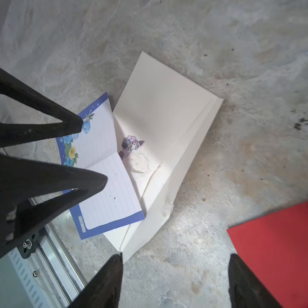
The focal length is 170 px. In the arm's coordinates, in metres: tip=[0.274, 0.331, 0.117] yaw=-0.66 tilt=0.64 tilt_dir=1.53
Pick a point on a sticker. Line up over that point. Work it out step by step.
Sticker: at (130, 144)
Spot straight below the gripper: (206, 219)
Gap right in the picture ≈ -0.099 m
Gap up in the picture ≈ 0.083 m
Picture right, in the arm's axes = (cos(yaw), sin(yaw)) = (cos(-0.66), sin(-0.66)) = (0.790, -0.613)
Picture up, in the arm's axes = (-sin(yaw), cos(yaw)) = (0.613, 0.790)
Move = gap right * picture right + gap up * picture up = -0.099 * (0.790, -0.613) + 0.083 * (0.613, 0.790) = (-0.027, 0.126) m
Target = tip + move = (0.274, 0.331) + (-0.027, 0.126) = (0.247, 0.457) m
Distance to move = sqrt((-0.027)^2 + 0.126^2) = 0.129 m
Lined up to begin with (within 0.02 m)? 0.129 >= 0.02, so no
